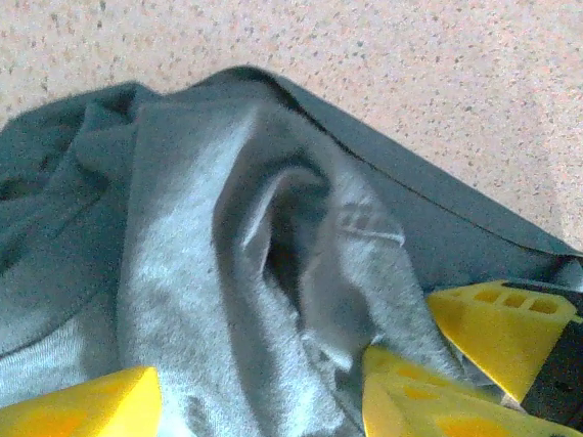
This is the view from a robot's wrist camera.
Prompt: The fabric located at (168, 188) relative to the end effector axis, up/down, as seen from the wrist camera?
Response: 30 mm up.

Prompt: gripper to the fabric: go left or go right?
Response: Left.

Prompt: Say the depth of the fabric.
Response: 130 mm.

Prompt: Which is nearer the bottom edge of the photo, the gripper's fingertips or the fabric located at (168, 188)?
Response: The gripper's fingertips.

